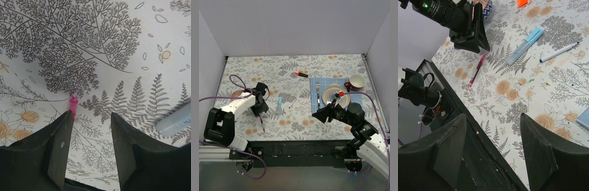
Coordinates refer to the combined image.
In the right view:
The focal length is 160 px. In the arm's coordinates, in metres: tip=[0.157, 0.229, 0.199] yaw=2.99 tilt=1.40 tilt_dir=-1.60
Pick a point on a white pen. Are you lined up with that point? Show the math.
White pen: pixel (558, 53)
Going straight down, the gripper lands at: (553, 147)
Gap right in the image ≈ 0.048 m
Gap up in the image ≈ 0.195 m
Image right, in the arm's axes = (cos(yaw), sin(yaw)) = (cos(2.99), sin(2.99)) = (-0.989, 0.151)
Image up, in the arm's axes = (-sin(yaw), cos(yaw)) = (-0.151, -0.989)
Move = gap right · image right + gap up · image up = 0.048 · (-0.989, 0.151) + 0.195 · (-0.151, -0.989) = (-0.077, -0.186) m
Target = tip + move = (0.157, 0.229) + (-0.077, -0.186) = (0.080, 0.043) m
Distance to move = √((-0.077)² + (-0.186)²) = 0.201 m
Lined up (within 0.02 m)? 0.201 ≥ 0.02, so no
